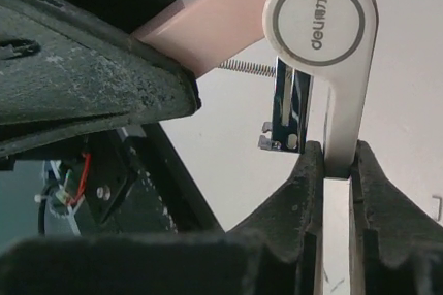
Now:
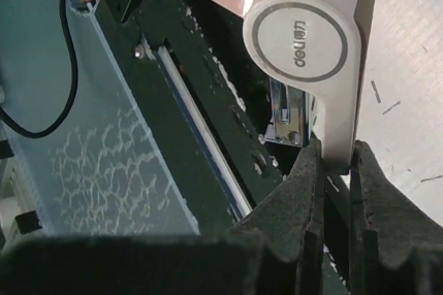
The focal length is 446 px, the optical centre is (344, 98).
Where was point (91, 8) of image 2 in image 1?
[71, 211]
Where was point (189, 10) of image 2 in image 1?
[166, 211]
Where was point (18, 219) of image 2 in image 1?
out of view
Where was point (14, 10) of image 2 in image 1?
out of view
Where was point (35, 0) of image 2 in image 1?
[13, 206]
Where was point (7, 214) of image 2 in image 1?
out of view
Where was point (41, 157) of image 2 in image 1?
out of view
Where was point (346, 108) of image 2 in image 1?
moved
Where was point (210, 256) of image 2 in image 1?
on the gripper
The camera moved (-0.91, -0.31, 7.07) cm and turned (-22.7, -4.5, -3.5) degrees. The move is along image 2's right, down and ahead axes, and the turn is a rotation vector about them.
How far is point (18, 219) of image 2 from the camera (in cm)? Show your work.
Match in image 1: out of view, so can't triangulate
Estimated depth ≈ 63.8 cm
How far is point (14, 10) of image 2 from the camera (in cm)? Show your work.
Match in image 1: out of view, so can't triangulate
Estimated depth ≈ 55.2 cm
